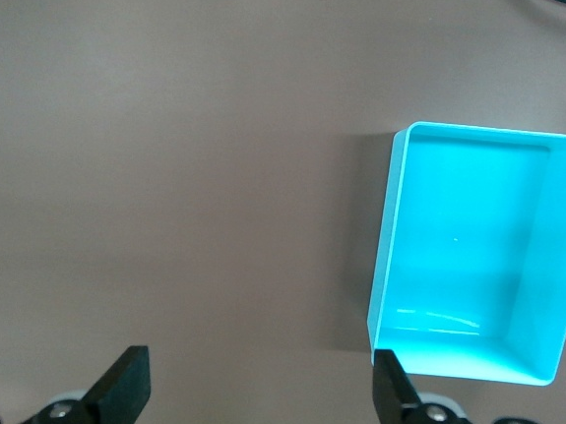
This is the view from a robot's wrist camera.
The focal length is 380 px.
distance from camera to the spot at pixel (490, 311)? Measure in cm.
Roughly 57.7 cm from the viewpoint.
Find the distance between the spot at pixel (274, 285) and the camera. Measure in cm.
Somewhere near 58.3 cm.
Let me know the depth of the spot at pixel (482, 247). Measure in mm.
Looks like 557 mm.
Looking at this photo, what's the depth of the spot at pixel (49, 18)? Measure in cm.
52.0 cm.
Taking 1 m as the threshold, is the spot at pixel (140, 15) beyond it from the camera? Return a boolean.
false
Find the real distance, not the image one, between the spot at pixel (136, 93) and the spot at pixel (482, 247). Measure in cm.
roughly 54.7 cm
